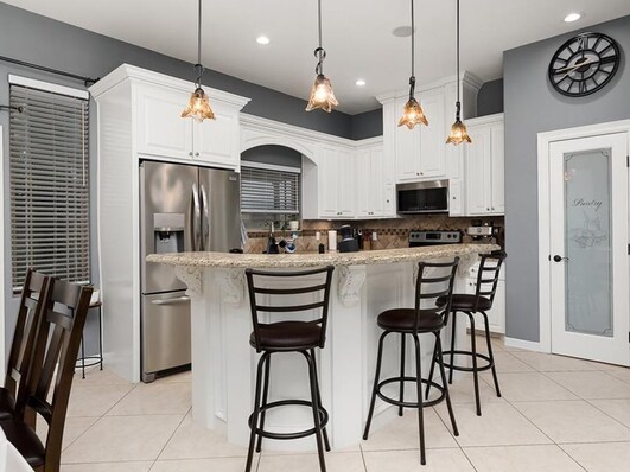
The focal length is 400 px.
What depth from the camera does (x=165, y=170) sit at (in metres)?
3.49

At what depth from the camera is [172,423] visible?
2676 millimetres

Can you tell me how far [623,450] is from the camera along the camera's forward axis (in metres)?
2.18

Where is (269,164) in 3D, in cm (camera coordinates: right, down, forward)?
(-61, -98, 550)

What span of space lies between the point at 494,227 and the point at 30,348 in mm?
4483

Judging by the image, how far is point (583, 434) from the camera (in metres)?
2.35

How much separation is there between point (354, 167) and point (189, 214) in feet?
10.0

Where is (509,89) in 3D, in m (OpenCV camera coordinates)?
(2.04, -1.53, 4.06)

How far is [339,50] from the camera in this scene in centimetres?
410

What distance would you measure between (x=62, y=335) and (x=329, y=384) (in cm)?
138

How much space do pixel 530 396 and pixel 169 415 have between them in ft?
8.57

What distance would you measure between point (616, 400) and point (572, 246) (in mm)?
1458

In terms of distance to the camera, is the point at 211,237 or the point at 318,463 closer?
the point at 318,463

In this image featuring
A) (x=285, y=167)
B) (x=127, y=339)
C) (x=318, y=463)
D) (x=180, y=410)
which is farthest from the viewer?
(x=285, y=167)

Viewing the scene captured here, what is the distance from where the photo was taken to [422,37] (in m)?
3.78

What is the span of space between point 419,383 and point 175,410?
1765mm

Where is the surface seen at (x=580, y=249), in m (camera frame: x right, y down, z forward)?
(2.54, 0.13, 3.67)

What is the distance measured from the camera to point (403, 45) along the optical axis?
13.1 ft

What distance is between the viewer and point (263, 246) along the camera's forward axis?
5.45m

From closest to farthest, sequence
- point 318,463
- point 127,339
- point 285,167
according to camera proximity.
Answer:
point 318,463 < point 127,339 < point 285,167

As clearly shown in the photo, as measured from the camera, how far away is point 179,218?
3.56 meters

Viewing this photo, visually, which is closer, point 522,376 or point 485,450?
point 485,450

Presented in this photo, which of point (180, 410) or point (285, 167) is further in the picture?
point (285, 167)
